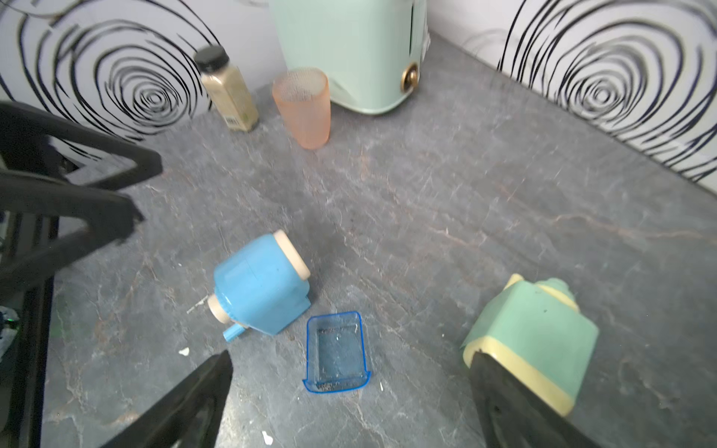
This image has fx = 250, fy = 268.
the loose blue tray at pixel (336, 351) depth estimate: 24.0 cm
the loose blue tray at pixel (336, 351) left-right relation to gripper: left
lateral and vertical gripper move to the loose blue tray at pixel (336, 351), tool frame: left: 1.6 cm, down: 12.2 cm
